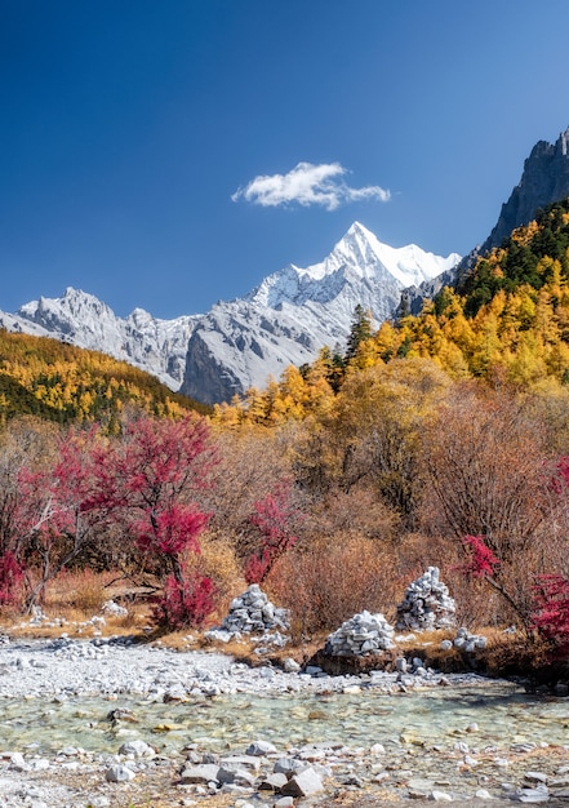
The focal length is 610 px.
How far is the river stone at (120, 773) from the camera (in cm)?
625.8
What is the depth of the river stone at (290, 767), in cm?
646.5
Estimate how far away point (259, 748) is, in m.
7.20
